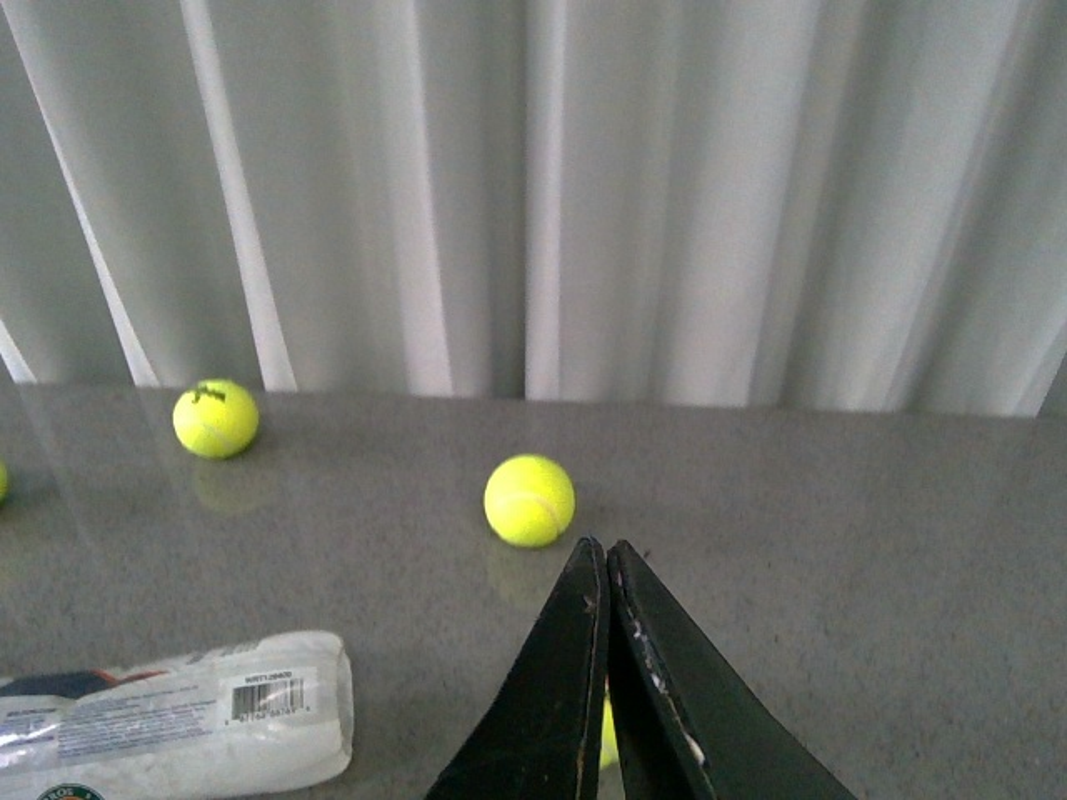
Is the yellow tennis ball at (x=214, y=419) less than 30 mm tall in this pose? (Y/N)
N

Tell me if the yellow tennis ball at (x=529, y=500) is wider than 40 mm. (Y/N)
Y

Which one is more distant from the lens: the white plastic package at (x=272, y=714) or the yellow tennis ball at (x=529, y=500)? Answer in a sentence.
Of the two, the white plastic package at (x=272, y=714) and the yellow tennis ball at (x=529, y=500), the farther is the yellow tennis ball.

